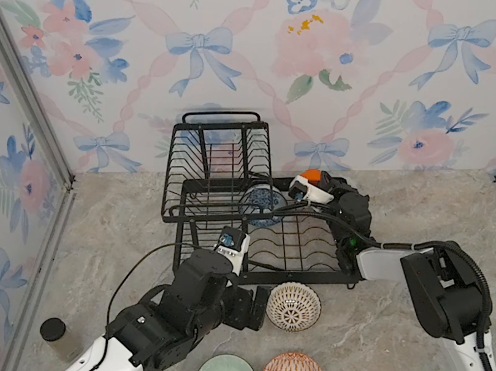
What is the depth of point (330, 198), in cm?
98.0
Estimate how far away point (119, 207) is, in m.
1.16
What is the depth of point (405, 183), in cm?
122.7
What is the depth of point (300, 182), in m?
0.97
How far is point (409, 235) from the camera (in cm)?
111.7
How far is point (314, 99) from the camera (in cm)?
108.4
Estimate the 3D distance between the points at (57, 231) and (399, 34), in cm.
92.3
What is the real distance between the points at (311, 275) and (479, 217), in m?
0.48
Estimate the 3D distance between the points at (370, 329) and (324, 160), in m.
0.49
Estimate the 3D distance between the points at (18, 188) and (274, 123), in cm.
61.4
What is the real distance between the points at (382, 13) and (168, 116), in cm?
53.1
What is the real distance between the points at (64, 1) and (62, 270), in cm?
57.0
